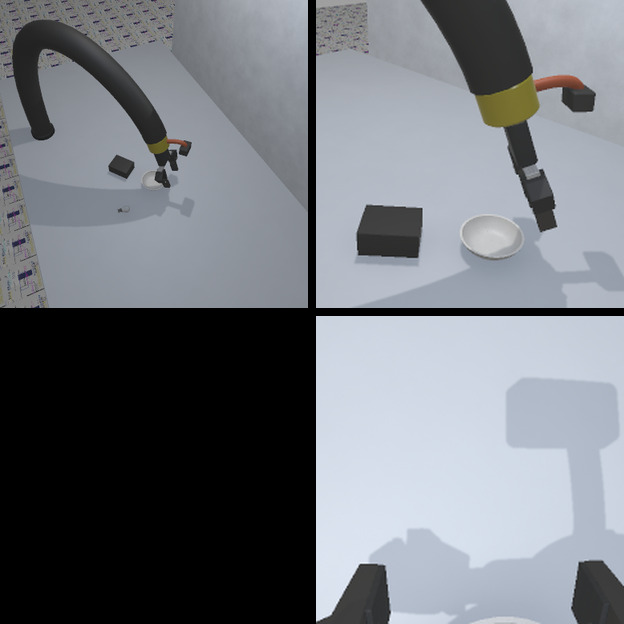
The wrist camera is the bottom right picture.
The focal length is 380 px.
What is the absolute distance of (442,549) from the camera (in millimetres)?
185

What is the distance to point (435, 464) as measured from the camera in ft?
0.62

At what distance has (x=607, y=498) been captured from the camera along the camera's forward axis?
0.20 metres

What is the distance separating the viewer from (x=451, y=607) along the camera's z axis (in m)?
0.18

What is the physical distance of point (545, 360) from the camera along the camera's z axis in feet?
0.67

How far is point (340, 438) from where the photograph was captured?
0.18 meters

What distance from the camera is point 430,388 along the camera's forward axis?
0.19 m
